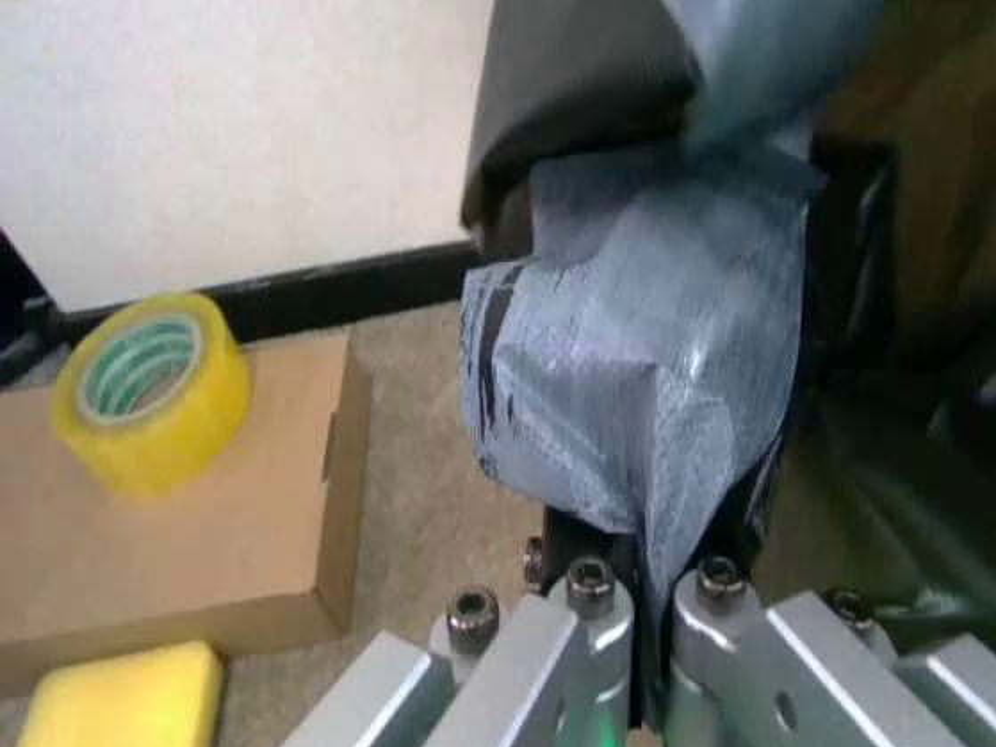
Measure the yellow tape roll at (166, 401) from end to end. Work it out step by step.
Physical span ≈ 13.2 cm
Edges: (96, 328), (216, 454)
Span in pixels = √((216 − 96)² + (454 − 328)²) = 174 px
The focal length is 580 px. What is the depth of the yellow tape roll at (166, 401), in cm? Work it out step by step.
Depth = focal length × physical span ÷ span in pixels = 580 × 13.2 ÷ 174 = 44.0 cm
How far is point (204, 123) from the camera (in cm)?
44.8
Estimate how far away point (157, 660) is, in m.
0.386
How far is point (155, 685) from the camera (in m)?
0.376
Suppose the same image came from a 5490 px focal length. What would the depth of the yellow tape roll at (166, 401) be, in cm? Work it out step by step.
Depth = focal length × physical span ÷ span in pixels = 5490 × 13.2 ÷ 174 = 416.5 cm
